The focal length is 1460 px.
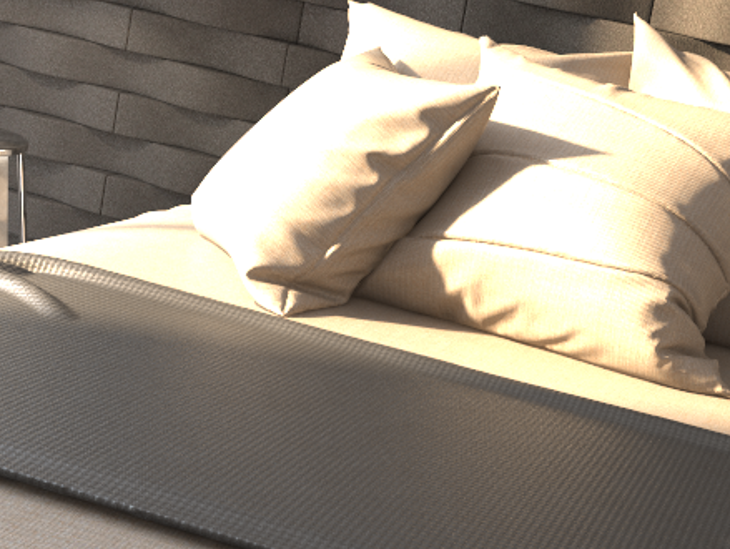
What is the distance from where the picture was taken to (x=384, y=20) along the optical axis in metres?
2.76

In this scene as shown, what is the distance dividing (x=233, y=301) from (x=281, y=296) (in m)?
0.07

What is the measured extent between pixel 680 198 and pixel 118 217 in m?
1.79

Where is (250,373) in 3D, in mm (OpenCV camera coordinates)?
(-133, 116, 1777)

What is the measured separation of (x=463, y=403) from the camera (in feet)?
5.87

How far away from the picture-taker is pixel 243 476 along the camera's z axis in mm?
1479

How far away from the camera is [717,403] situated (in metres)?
2.04

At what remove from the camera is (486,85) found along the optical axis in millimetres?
2149

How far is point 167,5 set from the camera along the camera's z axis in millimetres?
3492

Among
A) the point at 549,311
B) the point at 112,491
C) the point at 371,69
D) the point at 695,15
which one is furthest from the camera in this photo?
the point at 695,15

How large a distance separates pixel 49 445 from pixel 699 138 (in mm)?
1135

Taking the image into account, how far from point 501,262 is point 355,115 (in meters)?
0.31

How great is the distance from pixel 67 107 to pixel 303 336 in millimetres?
1860

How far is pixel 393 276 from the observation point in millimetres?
2238

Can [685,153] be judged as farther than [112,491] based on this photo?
Yes

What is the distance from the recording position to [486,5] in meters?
3.18

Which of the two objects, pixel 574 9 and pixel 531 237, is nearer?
pixel 531 237

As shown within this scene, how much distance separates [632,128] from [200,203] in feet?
2.35

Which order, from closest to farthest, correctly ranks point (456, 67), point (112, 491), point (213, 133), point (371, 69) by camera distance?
point (112, 491)
point (371, 69)
point (456, 67)
point (213, 133)

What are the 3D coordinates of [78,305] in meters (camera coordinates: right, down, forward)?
(-0.36, 0.04, 1.94)

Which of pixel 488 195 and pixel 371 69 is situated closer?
pixel 488 195

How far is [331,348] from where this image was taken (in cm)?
193

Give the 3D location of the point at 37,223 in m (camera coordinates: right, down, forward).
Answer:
(-0.78, -0.13, 3.67)
